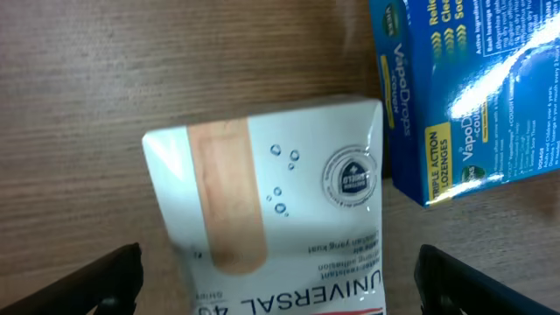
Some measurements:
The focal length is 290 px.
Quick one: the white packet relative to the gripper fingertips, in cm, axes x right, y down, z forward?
(-0.4, -2.7, -0.1)
